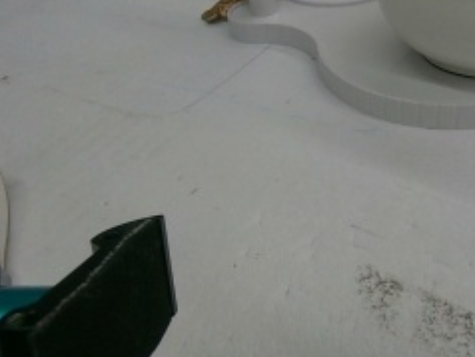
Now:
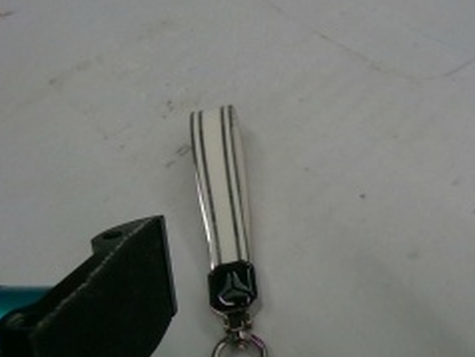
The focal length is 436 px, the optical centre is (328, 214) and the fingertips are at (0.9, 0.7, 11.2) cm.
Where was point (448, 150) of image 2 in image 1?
[177, 158]
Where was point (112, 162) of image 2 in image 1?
out of view
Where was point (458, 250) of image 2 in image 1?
[174, 221]
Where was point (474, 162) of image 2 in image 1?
[195, 162]
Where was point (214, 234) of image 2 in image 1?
out of view
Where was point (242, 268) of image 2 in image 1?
out of view
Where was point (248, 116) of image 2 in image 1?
[17, 168]
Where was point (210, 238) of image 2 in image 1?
out of view
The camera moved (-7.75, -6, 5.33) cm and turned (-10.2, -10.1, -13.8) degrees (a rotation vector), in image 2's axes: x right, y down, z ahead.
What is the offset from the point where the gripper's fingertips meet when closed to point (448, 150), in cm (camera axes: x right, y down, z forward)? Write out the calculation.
Same point in image 1: (177, 158)
Lens distortion: small
With the camera's turn undone = (177, 158) rotated by (10.2, 10.1, 13.8) degrees = (280, 55)
Shift in x = 280 − 448 = -168 px
Pixels from centre = 280 − 328 = -48 px
Depth = (focal length × move right − pixels from centre × move ahead) / shift = (436 × (-7.75) − (-48) × 5.33) / (-168) = (-3379 − (-255.84)) / (-168) = -3123.16 / (-168) = 18.6 cm
Right of the camera = (x − centre x) × depth / focal length = (448 − 328) × 18.6 / 436 = 5.1 cm
Down from the camera = (y − centre y) × depth / focal length = (150 − 214) × 18.6 / 436 = -2.7 cm
From the fingertips = (right, down, depth) − fingertips = (5.1, -2.7, 18.6) − (0.9, 0.7, 11.2) = (4.2, -3.4, 7.4) cm
Between the fingers? no
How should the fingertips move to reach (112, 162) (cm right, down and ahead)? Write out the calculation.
Same point in image 1: out of view, so can't triangulate
Estimated depth ≈ 19.2 cm
Right of the camera = (x − centre x) × depth / focal length = (112 − 328) × 19.2 / 436 = -9.5 cm
Down from the camera = (y − centre y) × depth / focal length = (162 − 214) × 19.2 / 436 = -2.3 cm
From the fingertips = (right, down, depth) − fingertips = (-9.5, -2.3, 19.2) − (0.9, 0.7, 11.2) = (-10.4, -3.0, 8.0) cm
Between the fingers? no
